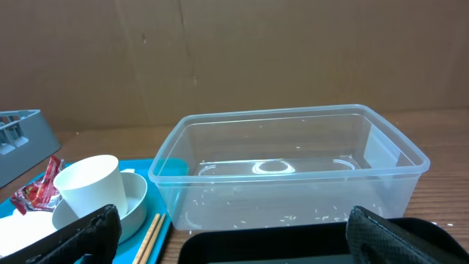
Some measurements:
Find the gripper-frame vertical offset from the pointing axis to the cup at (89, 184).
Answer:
10.4 centimeters down.
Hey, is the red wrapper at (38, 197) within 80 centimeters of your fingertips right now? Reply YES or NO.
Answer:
YES.
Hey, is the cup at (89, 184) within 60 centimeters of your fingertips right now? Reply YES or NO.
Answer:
YES.
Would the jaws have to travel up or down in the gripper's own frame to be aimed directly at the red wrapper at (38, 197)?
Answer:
Down.
